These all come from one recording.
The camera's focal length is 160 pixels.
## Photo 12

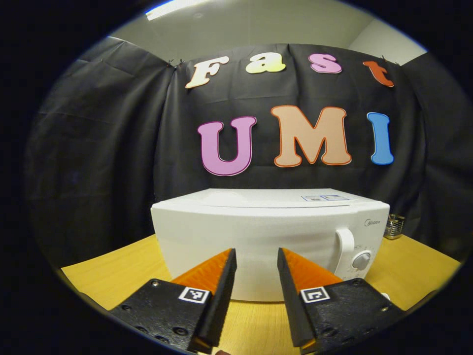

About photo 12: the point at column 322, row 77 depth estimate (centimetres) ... 56
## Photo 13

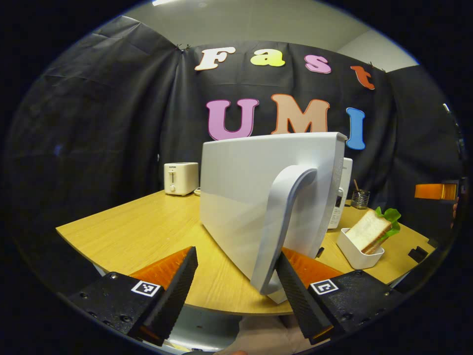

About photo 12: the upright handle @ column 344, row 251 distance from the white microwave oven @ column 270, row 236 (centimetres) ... 10
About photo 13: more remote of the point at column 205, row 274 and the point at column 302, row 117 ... point at column 302, row 117
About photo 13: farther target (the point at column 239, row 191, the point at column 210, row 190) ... point at column 210, row 190
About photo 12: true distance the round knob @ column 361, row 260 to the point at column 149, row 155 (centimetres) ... 99
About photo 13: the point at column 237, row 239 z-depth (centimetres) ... 21
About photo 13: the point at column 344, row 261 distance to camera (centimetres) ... 22
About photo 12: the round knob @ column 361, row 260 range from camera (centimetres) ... 16
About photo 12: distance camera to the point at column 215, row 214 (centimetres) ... 20
